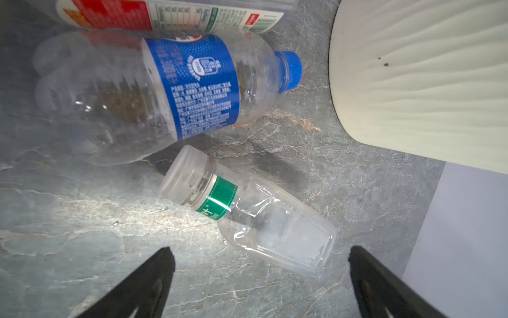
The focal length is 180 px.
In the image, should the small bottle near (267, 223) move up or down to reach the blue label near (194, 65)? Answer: up
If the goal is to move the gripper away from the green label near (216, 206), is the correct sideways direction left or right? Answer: right
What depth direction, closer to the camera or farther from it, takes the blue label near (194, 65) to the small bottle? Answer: farther
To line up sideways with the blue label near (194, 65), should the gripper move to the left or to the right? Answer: left
